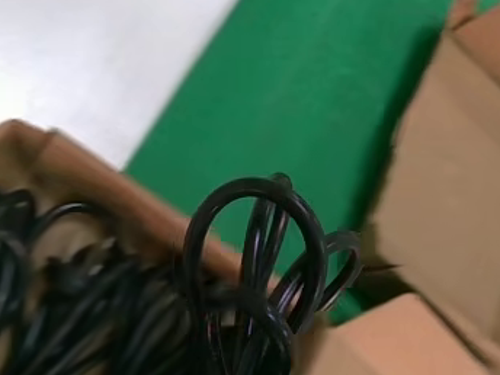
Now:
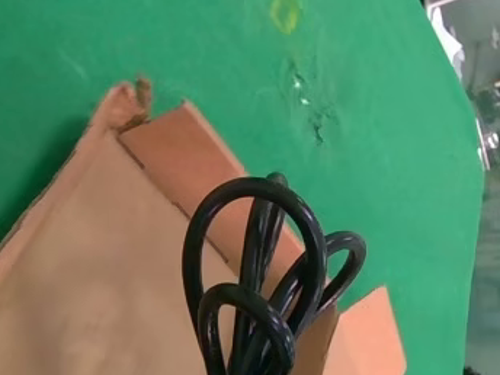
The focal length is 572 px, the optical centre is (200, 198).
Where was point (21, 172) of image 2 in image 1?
[401, 62]
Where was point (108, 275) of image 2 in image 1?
[458, 124]
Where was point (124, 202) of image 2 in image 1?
[461, 78]
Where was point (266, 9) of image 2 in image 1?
out of view
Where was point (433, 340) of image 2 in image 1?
out of view
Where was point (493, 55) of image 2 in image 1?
out of view
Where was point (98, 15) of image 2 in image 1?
out of view
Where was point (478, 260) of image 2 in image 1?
out of view
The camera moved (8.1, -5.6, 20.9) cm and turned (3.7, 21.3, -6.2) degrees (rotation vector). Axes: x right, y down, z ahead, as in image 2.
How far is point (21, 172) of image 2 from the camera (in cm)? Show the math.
Match in image 1: (401, 62)
Lens distortion: small
Corrected for the turn = (401, 62) rotated by (-3.7, -21.3, 6.2) degrees = (190, 117)
Parallax in x = 190 - 21 = 169 px
Pixels from centre = 190 - 200 = -10 px
Depth = (focal length * move right - pixels from centre * move ahead) / parallax = (572 * 8.1 - (-10) * 20.9) / 169 = (4633.2 - (-209)) / 169 = 4842.2 / 169 = 28.7 cm
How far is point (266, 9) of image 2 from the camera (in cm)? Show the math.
Match in image 1: out of view, so can't triangulate
Estimated depth ≈ 46.9 cm
